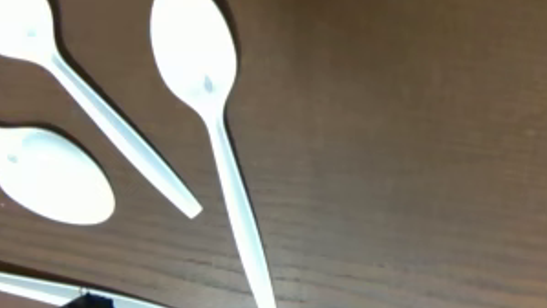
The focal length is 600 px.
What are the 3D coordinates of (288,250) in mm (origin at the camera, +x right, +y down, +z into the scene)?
(9, 48, 306)

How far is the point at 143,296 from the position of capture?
31.4cm

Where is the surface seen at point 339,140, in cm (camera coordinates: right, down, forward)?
(3.4, -0.7, 30.1)

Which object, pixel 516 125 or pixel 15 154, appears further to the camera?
pixel 15 154

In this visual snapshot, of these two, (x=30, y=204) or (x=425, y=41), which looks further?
(x=30, y=204)

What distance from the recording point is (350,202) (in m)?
0.302

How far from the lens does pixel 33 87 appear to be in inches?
12.33

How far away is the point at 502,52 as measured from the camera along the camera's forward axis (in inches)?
11.43

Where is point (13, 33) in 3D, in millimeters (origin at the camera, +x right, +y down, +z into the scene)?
(-122, -58, 310)

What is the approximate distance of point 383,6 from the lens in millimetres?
295

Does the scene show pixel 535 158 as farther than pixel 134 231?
No

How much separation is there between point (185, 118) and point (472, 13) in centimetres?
15.5

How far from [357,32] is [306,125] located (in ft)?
0.177

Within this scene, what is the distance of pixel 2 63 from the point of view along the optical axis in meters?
0.314

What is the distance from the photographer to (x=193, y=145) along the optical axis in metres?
0.308

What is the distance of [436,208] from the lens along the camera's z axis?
29.8 cm

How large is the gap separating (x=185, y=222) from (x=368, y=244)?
92mm

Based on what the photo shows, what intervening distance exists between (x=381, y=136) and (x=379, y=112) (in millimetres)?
12

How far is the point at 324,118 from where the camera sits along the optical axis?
11.85 inches

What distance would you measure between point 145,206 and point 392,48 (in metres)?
0.145

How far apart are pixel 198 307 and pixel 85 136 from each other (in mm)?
100
